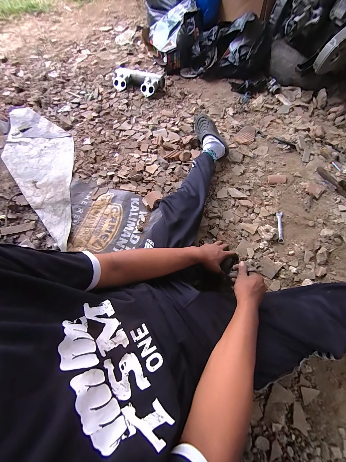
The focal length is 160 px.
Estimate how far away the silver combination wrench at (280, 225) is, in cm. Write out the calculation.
Opposite edges: (279, 211), (280, 243)
Real span parallel to the image plane: about 14.3 cm
Apparent span = sqrt((280 - 279)^2 + (243 - 211)^2) = 32 px
Distance = focal length * real span / apparent span = 160 * 14.3 / 32 = 71.5 cm
